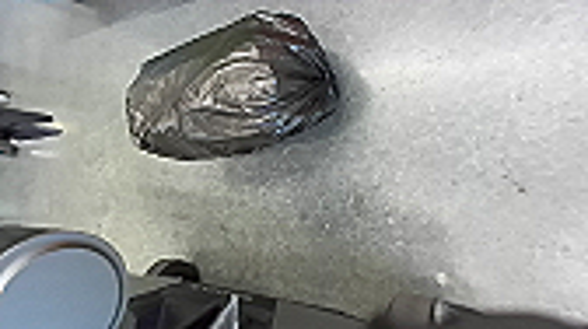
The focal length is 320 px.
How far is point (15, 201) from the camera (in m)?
1.627
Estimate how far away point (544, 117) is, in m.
0.438
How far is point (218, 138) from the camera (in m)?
0.503
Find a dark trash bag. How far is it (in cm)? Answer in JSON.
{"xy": [232, 92], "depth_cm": 46.2}
